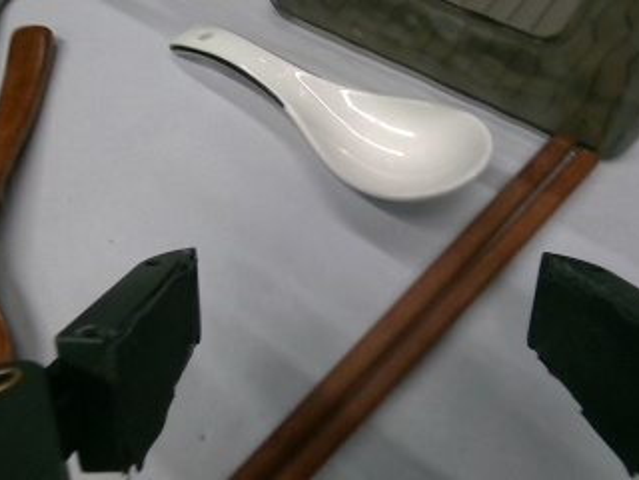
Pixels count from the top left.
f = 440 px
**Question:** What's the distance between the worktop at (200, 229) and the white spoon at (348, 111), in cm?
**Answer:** 6.1 centimetres

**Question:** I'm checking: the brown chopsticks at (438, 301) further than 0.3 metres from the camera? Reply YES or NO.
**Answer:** NO

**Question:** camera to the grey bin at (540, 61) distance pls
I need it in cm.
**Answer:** 13.1 centimetres

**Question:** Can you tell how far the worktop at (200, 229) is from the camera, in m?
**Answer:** 0.136 metres

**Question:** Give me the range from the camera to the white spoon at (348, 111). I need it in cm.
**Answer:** 14.2 centimetres

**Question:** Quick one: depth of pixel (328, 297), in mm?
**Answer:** 123 millimetres

